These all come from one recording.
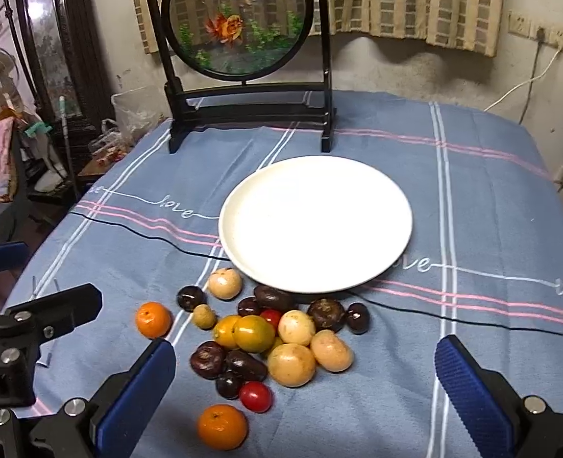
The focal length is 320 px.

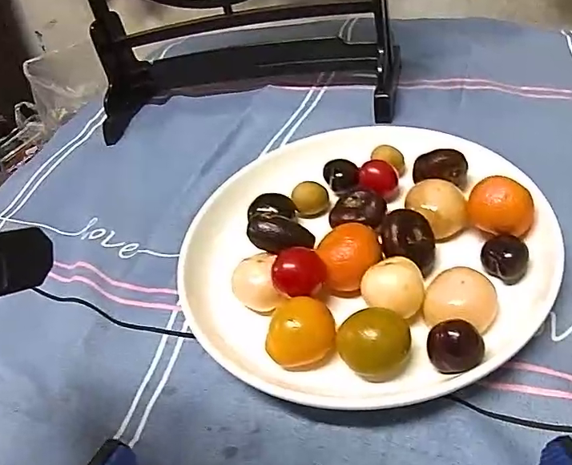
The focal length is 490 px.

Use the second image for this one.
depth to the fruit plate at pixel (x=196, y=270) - 0.339 m
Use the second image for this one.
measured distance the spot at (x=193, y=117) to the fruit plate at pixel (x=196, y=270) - 0.288 m
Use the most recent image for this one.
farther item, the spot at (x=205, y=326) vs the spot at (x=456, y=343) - the spot at (x=205, y=326)
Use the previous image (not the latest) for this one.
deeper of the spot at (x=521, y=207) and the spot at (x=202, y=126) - the spot at (x=202, y=126)
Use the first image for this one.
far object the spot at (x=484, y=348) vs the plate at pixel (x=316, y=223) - the plate at pixel (x=316, y=223)
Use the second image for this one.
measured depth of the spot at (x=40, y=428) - 0.299 m
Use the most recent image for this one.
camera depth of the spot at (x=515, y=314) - 0.268 m
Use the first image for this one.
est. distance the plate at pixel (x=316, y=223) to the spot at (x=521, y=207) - 0.337 m
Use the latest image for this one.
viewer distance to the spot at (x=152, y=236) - 0.423 m
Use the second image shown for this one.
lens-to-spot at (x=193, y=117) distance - 0.571 m
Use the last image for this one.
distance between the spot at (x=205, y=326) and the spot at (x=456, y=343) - 0.148 m
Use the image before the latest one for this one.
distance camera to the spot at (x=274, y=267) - 0.393 m
